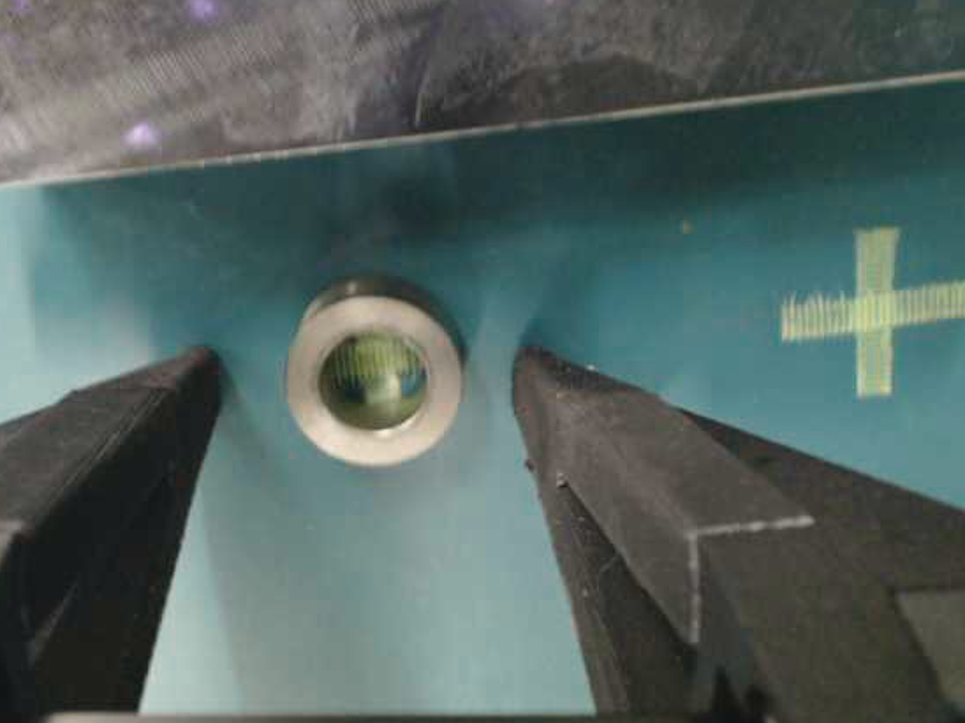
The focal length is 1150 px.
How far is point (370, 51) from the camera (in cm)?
12.8
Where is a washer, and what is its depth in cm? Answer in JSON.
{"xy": [375, 447], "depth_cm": 16.1}
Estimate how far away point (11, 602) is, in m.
0.09
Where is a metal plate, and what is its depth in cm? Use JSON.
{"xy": [368, 20], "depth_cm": 12.7}
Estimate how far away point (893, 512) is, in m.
0.09
